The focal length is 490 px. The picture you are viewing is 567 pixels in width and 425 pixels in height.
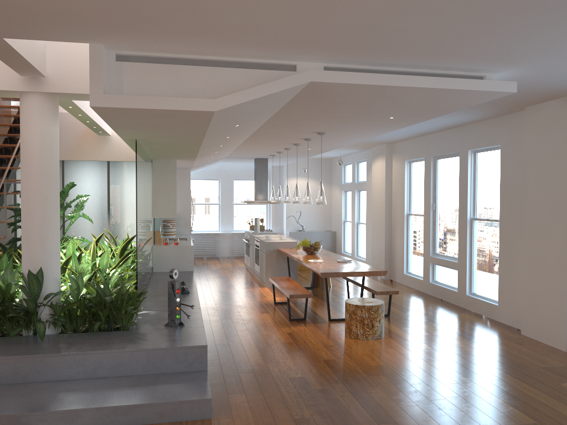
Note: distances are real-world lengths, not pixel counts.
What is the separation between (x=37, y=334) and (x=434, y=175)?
6.37m

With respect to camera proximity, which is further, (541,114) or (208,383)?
(541,114)

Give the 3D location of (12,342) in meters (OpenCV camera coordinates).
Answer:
(-2.34, 1.12, 4.25)

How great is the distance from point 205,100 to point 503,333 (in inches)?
179

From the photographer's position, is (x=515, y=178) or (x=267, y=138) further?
(x=267, y=138)

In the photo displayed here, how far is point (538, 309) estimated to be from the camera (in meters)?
5.61

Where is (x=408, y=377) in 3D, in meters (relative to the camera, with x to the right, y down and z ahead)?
(1.14, 1.50, 4.46)

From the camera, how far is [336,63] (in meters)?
3.95

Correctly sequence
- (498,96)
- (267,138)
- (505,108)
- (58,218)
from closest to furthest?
(498,96) < (58,218) < (505,108) < (267,138)

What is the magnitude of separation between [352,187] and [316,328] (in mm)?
6367

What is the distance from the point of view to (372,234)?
1045 cm

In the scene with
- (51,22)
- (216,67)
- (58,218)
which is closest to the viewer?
(51,22)

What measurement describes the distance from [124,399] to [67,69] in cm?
292

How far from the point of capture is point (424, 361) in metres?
4.90

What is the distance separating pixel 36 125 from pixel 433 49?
3.45 metres

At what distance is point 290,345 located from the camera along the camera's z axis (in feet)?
17.8

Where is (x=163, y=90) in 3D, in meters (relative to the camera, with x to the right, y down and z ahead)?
(-0.90, -0.92, 3.69)

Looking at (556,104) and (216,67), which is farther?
(556,104)

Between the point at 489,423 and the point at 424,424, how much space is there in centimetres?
47

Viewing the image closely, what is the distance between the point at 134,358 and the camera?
13.3ft

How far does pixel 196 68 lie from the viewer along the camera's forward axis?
3735 millimetres

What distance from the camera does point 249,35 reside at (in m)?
3.27

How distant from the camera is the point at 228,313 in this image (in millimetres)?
6907
